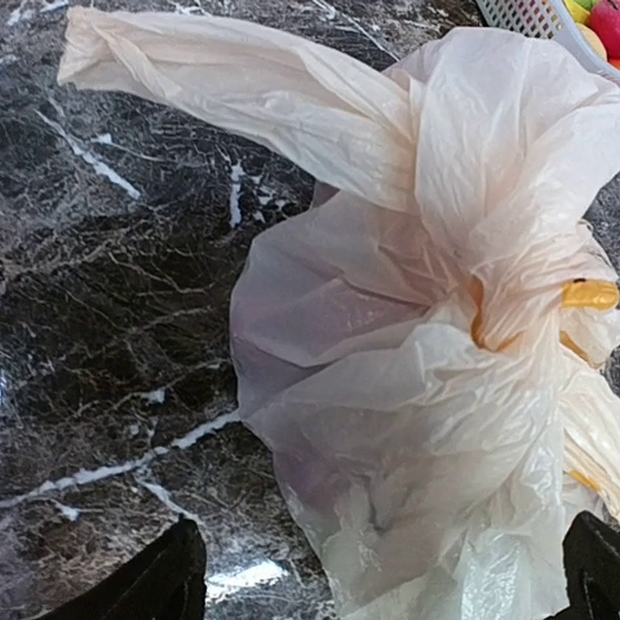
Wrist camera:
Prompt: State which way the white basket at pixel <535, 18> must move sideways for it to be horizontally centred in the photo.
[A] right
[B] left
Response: [B] left

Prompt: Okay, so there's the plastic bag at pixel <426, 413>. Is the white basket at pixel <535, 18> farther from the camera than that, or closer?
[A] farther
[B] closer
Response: [A] farther

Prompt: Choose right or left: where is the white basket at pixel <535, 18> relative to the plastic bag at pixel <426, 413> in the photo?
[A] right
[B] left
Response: [A] right

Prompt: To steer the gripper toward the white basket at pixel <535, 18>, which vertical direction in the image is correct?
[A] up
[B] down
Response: [A] up

